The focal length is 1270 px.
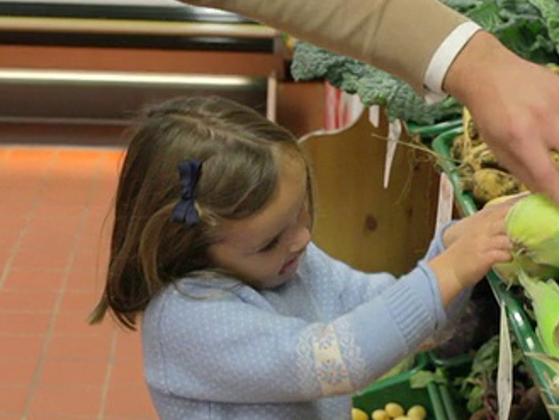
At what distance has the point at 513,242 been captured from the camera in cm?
161

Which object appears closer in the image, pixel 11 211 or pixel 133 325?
pixel 133 325

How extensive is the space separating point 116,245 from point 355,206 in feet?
4.15

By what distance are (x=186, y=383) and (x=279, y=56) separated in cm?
425

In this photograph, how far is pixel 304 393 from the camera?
1.90 meters

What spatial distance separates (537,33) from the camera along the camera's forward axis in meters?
2.36

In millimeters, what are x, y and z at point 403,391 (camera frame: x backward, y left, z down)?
(-3145, -308, 452)

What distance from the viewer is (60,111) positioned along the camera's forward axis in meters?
6.63

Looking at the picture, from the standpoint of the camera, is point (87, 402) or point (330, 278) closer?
point (330, 278)

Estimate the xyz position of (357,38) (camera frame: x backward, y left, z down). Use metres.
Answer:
(-1.64, -0.10, -0.22)

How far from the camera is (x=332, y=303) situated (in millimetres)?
2191

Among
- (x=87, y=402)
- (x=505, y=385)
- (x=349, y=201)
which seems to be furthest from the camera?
(x=87, y=402)

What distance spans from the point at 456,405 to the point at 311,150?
0.73 metres

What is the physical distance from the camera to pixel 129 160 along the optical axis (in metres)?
2.10

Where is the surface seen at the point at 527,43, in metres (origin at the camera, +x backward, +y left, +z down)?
(-2.37, -0.46, -0.31)

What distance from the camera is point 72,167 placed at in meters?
6.01

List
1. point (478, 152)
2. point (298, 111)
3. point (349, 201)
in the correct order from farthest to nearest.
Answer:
1. point (298, 111)
2. point (349, 201)
3. point (478, 152)

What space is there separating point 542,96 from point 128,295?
0.89 m

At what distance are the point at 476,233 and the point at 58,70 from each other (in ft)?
16.1

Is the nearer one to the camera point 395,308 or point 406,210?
point 395,308

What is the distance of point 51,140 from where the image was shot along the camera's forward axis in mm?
6368

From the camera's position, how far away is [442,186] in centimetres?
249

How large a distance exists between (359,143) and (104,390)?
4.45 ft
